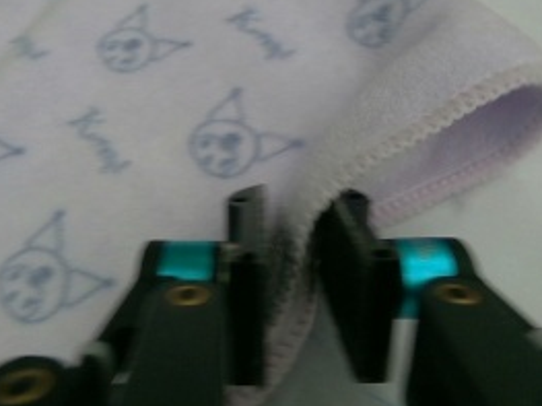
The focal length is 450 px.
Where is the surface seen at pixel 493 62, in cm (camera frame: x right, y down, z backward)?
(4.1, -2.6, -8.5)

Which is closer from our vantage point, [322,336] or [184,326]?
[184,326]

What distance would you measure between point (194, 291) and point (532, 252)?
0.272 feet

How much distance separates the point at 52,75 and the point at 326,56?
0.293 feet

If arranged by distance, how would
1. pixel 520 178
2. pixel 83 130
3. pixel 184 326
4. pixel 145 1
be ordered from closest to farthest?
pixel 184 326
pixel 520 178
pixel 83 130
pixel 145 1

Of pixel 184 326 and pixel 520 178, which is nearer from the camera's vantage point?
pixel 184 326

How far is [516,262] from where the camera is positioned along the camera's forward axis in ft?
0.35

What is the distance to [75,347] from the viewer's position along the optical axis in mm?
90

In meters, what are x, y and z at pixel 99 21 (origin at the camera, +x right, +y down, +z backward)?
(-0.060, -0.064, -0.155)

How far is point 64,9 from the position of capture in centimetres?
16.0

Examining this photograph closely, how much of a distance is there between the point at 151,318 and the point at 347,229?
37 millimetres

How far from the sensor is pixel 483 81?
0.08 m

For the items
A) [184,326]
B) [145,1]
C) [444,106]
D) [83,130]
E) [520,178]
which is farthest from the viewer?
[145,1]

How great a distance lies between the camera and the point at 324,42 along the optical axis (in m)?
0.14

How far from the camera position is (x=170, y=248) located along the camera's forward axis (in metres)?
0.08

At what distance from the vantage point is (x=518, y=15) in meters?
0.14

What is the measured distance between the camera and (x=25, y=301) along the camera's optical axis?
0.11 m

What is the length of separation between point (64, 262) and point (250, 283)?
64mm

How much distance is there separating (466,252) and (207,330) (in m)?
0.05

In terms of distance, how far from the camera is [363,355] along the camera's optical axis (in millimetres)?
76

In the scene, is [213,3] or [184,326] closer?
[184,326]

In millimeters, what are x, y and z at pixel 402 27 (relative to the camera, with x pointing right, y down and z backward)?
(32, -43, -112)

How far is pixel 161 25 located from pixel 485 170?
0.362 feet
